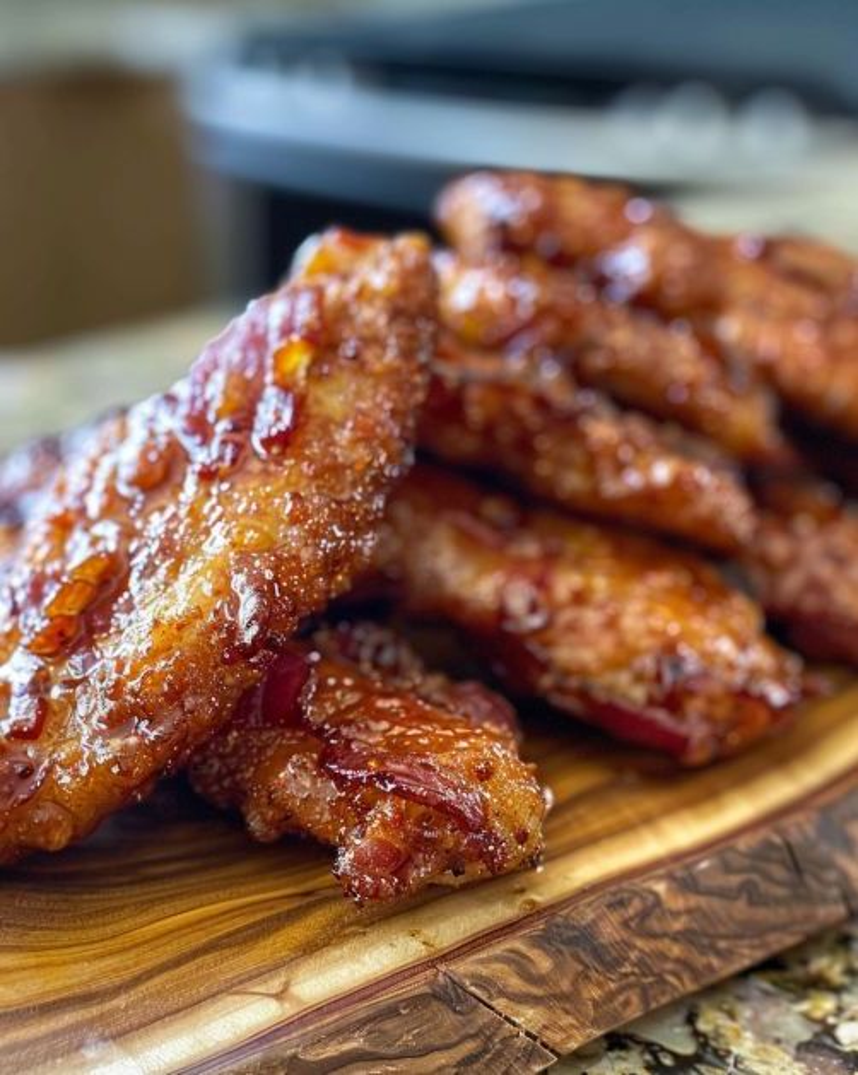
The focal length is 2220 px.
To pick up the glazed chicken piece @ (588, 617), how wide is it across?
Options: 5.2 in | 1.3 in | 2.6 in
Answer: 1.3 in
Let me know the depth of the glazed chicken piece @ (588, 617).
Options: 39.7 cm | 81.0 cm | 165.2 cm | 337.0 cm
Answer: 39.7 cm
